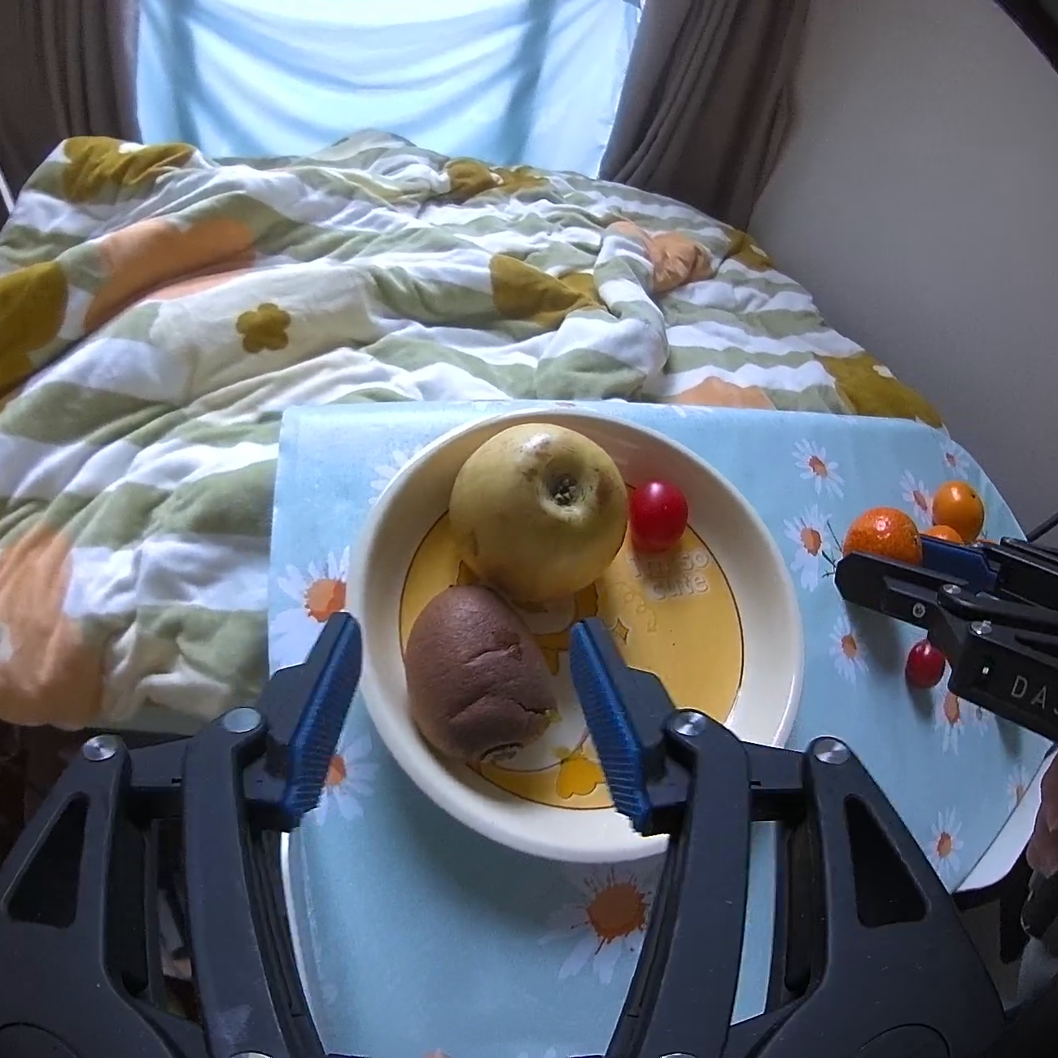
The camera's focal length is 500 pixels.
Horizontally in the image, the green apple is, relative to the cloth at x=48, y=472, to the right.
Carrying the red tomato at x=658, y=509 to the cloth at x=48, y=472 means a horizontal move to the left in the frame.
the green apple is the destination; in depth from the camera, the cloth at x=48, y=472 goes closer
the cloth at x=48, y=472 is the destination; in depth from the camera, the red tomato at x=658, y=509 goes farther
